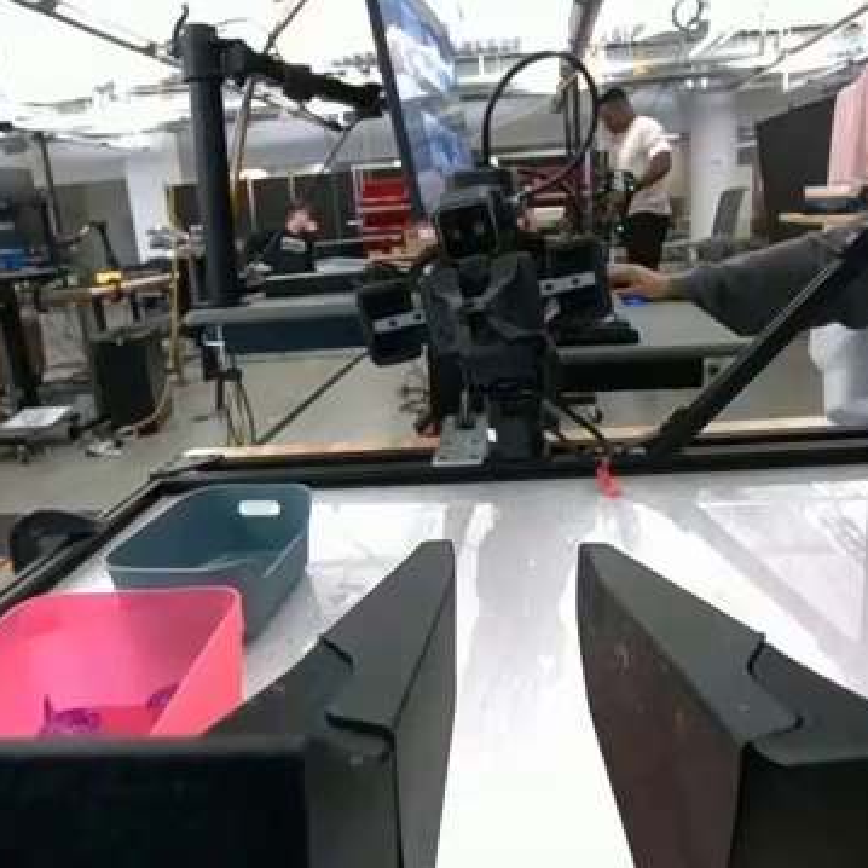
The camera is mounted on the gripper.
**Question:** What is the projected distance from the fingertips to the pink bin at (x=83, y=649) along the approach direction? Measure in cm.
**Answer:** 26.9 centimeters.

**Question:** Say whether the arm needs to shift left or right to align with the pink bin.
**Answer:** Left.

